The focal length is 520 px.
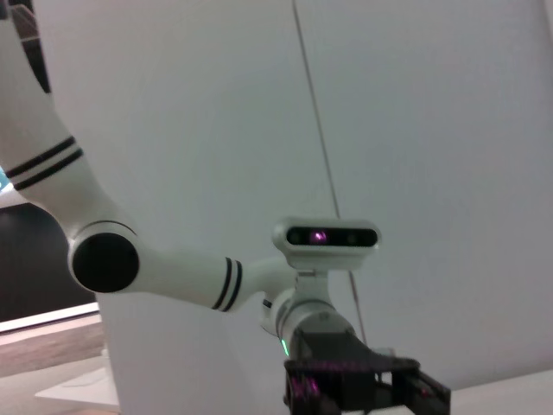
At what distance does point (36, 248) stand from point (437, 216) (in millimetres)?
2258

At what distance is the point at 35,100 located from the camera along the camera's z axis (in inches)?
17.94

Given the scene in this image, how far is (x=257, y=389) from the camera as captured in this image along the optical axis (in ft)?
2.75

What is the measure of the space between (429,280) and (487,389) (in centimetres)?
18.0

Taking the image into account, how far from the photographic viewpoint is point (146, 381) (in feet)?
2.73

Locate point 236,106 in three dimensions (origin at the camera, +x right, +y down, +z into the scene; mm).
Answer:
(-72, -160, 821)

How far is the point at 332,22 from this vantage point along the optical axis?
0.82 m

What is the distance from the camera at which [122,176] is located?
32.18 inches

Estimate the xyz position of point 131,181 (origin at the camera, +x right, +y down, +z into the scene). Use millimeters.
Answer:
(-235, -42, 818)

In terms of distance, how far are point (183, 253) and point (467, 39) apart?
0.58 meters

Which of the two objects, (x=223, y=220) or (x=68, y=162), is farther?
(x=223, y=220)

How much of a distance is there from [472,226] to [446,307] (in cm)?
13.8

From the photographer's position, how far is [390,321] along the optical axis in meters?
0.85

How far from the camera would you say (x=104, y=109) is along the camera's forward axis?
2.663 feet

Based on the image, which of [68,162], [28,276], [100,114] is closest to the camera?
[68,162]

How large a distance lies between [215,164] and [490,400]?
53.5 centimetres

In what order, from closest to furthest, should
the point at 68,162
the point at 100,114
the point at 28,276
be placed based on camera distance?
the point at 68,162 < the point at 100,114 < the point at 28,276

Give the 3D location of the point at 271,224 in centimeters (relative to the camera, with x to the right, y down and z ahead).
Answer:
(-1.7, 2.5, 83.1)

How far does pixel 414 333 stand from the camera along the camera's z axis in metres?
0.85

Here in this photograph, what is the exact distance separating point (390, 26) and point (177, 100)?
35.4cm

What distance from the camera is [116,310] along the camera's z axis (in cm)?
82.6

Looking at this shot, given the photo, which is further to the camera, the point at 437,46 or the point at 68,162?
the point at 437,46

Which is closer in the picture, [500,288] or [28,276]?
[500,288]
